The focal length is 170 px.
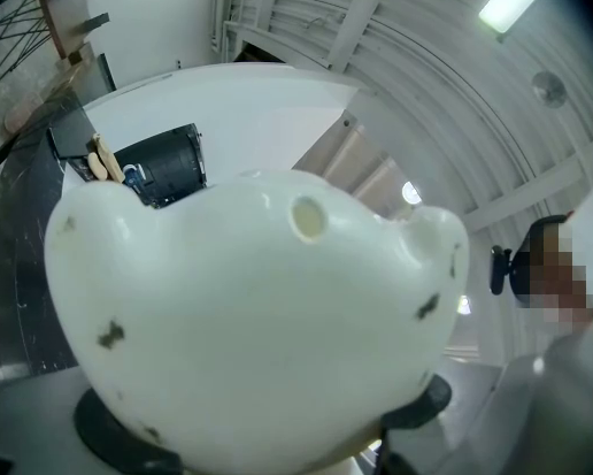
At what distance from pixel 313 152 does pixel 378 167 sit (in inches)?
92.99

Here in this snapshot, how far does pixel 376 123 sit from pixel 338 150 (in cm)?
509.4

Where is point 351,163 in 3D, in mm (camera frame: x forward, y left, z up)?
(5958, -1931, 2590)

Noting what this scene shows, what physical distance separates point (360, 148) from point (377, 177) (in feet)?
3.618

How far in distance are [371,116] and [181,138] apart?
1.700 meters

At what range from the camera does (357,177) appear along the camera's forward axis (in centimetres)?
596.7

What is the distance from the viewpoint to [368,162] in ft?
18.057

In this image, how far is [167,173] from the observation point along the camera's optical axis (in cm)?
125.4

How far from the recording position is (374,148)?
517.7 cm

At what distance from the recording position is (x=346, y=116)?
5.273m

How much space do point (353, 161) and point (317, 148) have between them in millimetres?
1373

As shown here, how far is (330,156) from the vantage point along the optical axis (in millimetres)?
6576

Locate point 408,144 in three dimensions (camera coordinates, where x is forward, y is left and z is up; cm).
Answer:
(134.2, -97.5, 81.9)

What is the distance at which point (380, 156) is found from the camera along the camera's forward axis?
5111 mm

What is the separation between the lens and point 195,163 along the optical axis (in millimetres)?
1398

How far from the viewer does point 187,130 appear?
1.169 meters

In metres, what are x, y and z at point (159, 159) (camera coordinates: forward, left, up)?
(1.130, 1.093, 0.686)

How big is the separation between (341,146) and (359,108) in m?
4.918
